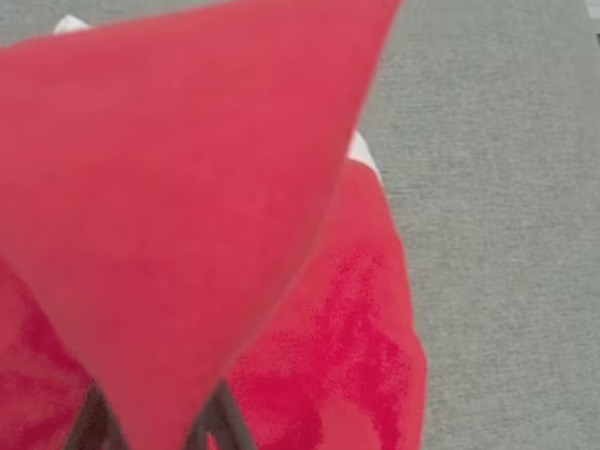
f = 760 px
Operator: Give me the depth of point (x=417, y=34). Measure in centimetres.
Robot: approximately 35.7 centimetres
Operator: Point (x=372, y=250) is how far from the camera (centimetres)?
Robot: approximately 26.5 centimetres
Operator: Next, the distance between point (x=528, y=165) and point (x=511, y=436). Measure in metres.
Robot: approximately 0.123 metres
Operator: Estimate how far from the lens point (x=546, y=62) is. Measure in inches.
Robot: approximately 15.4 inches
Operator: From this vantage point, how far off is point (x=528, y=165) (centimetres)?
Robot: approximately 35.4 centimetres
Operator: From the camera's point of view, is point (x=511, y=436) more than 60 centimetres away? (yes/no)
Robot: no
